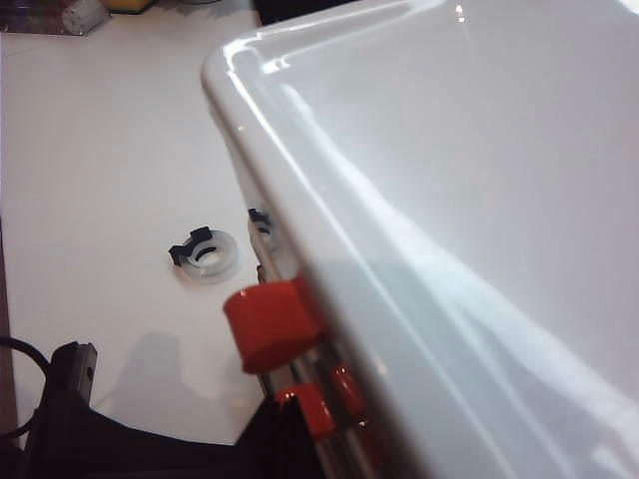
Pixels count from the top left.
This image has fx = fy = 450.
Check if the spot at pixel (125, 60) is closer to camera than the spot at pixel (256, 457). no
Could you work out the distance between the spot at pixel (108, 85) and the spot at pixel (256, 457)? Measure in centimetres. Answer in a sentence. The distance separating the spot at pixel (108, 85) and the spot at pixel (256, 457) is roughly 67.9 cm.
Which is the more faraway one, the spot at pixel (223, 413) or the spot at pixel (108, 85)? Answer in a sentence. Comparing the spot at pixel (223, 413) with the spot at pixel (108, 85), the object at greater depth is the spot at pixel (108, 85).
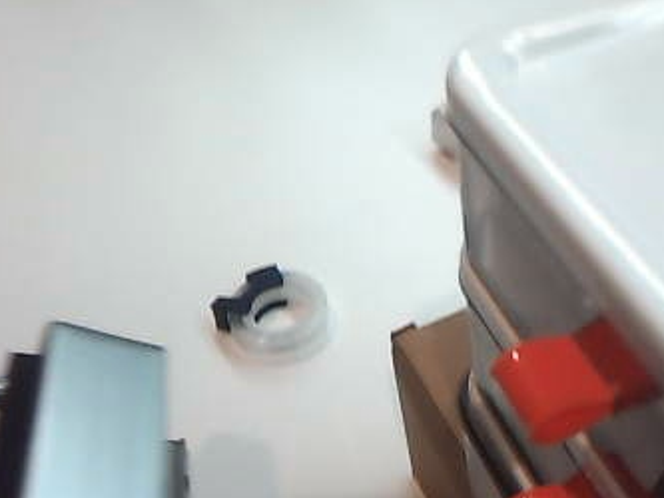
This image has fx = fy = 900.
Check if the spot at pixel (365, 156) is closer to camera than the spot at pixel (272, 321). no
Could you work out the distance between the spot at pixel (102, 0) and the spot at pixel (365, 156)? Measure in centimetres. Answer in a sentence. The distance separating the spot at pixel (102, 0) and the spot at pixel (365, 156) is roughly 31.0 cm.
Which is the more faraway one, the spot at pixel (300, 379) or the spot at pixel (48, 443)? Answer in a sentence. Comparing the spot at pixel (300, 379) with the spot at pixel (48, 443), the object at greater depth is the spot at pixel (300, 379).
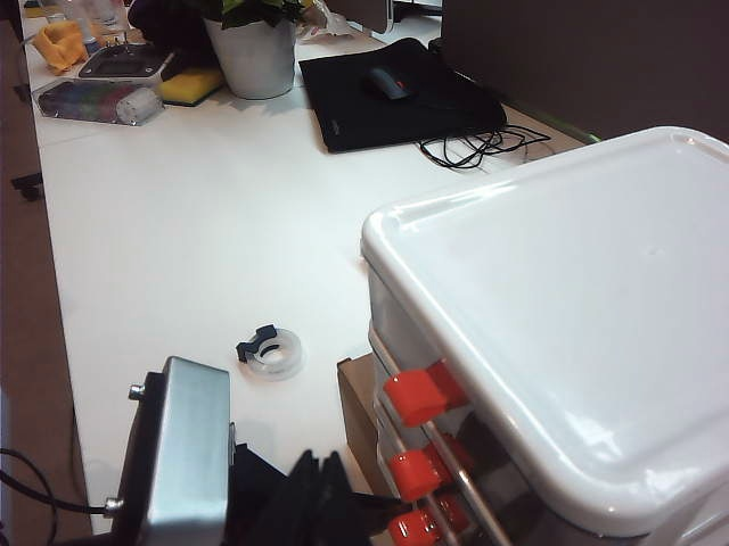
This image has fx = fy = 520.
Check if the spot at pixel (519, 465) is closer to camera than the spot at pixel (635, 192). yes
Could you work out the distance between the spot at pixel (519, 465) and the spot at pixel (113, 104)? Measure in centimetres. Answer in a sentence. The distance separating the spot at pixel (519, 465) and the spot at pixel (113, 104) is roughly 92.2 cm.
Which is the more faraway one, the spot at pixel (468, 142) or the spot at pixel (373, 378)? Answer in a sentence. Comparing the spot at pixel (468, 142) with the spot at pixel (373, 378), the object at greater depth is the spot at pixel (468, 142).
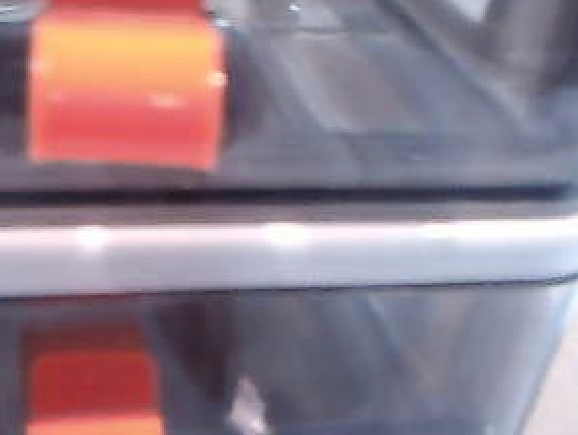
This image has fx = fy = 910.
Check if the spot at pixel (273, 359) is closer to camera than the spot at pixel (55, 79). no
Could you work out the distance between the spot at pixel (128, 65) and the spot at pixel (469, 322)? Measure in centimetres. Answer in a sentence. The distance separating the spot at pixel (128, 65) and the spot at pixel (469, 322) is roughly 6.3 cm.
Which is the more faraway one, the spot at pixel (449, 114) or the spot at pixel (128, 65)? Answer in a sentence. Comparing the spot at pixel (449, 114) with the spot at pixel (128, 65), the object at greater depth is the spot at pixel (449, 114).
